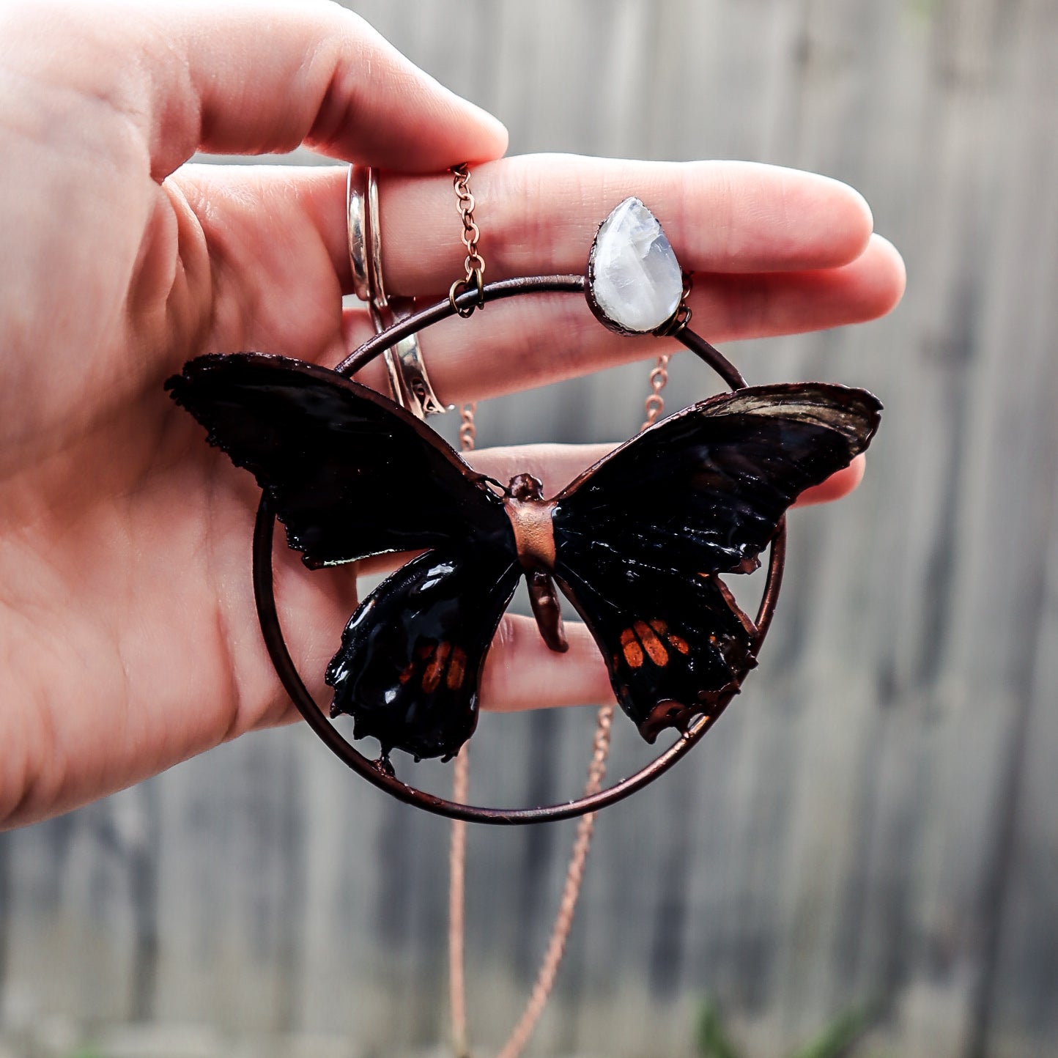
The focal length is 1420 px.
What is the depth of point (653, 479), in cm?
18.6
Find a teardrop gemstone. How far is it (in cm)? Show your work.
Position in the image: (633, 271)
Opposite edges: (626, 198), (639, 333)
Span in pixels = √((639 - 626)² + (333 - 198)²) = 136 px
Real span ≈ 1.8 cm
Depth = focal length × real span / span in pixels = 1420 × 1.8 / 136 = 18.8 cm
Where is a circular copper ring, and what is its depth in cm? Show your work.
Position in the image: (322, 719)
Opposite edges: (448, 817), (524, 279)
Span in pixels = √((524 - 448)² + (817 - 279)²) = 543 px
Real span ≈ 7.4 cm
Depth = focal length × real span / span in pixels = 1420 × 7.4 / 543 = 19.4 cm
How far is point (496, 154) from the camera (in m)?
0.201
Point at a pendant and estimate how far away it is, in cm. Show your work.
Position in the image: (515, 531)
Opposite edges: (256, 547), (864, 447)
Span in pixels = √((864 - 256)² + (547 - 447)²) = 616 px
Real span ≈ 8.1 cm
Depth = focal length × real span / span in pixels = 1420 × 8.1 / 616 = 18.7 cm
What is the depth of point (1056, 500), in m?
0.264
